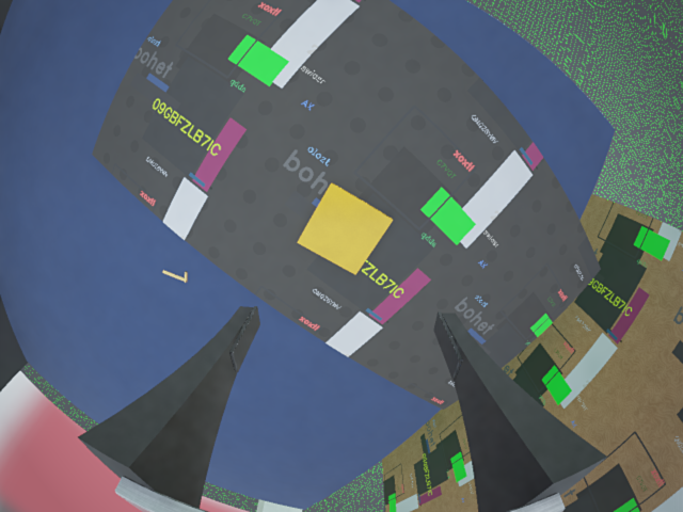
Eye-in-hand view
<question>From the camera, how far is pixel 144,211? Give it in meters.</question>
<answer>0.230 m</answer>
<question>What depth does the camera see the hex key at pixel 177,276 at? Give it in meters.</question>
<answer>0.255 m</answer>
<question>What's the distance to pixel 128,280 from the camera position? Give it in meters.</question>
<answer>0.263 m</answer>
<question>From where the camera sits, does the tile at pixel 344,228 lie nearer than pixel 218,321?</question>
<answer>yes</answer>
